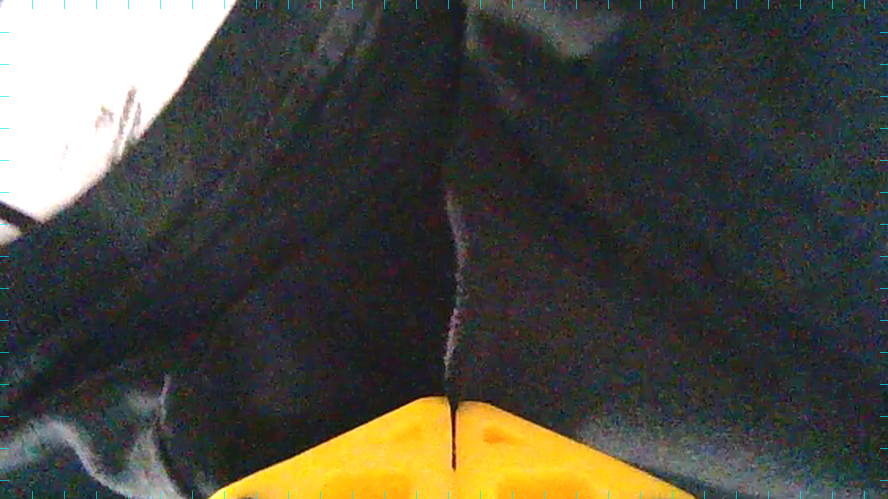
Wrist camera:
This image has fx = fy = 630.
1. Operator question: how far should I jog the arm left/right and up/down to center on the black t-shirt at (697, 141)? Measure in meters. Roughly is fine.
0.05 right, then 0.03 up
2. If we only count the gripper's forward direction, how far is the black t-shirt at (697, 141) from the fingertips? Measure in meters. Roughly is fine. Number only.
0.06
